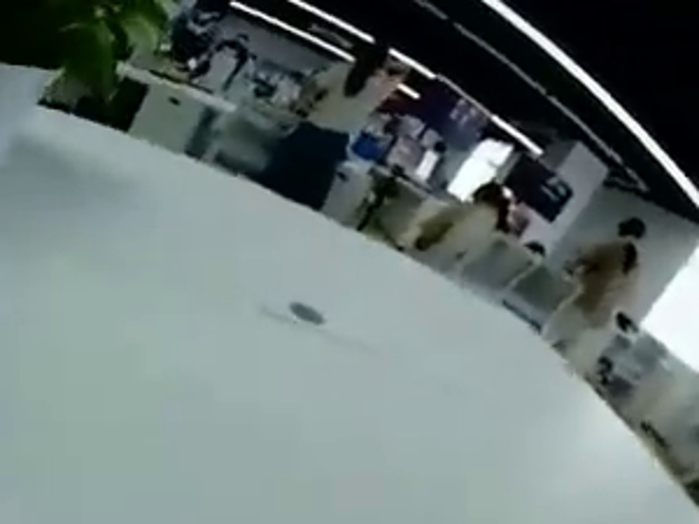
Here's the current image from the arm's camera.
The distance between the lens and point (x=439, y=89) is 3.22 m.
From the viewpoint of this photo, point (x=390, y=445) is 0.35 m away.
Measured from the camera, point (x=681, y=408) is 3.84 m away.
From the lens, point (x=544, y=317) is about 2.94 m away.
From the lens, point (x=350, y=136) is about 2.67 m away.
The camera is separated from point (x=613, y=471) by 0.55 m.
